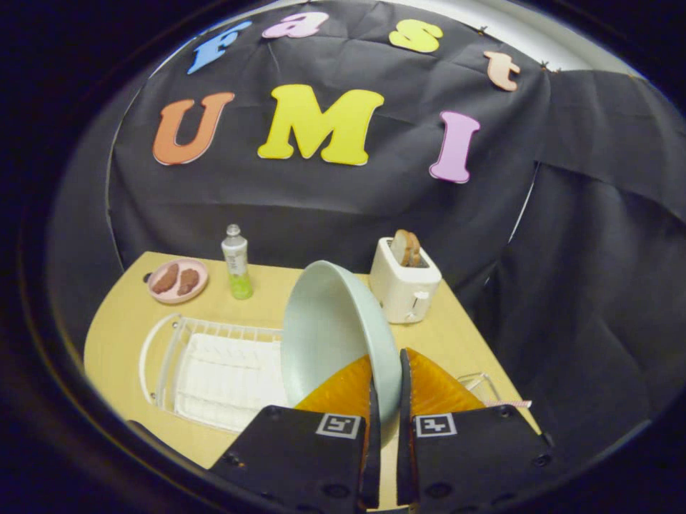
Looking through the camera, the point at (506, 275) is about 0.813 m away.
Along the camera's viewing axis, the point at (344, 179) is 0.699 m out.
The direct distance between the point at (344, 179) and the dish rack at (214, 364) works out to 0.679 m.
In the depth comparison of the dish rack at (214, 364) and the point at (556, 353), the closer one is the dish rack at (214, 364).
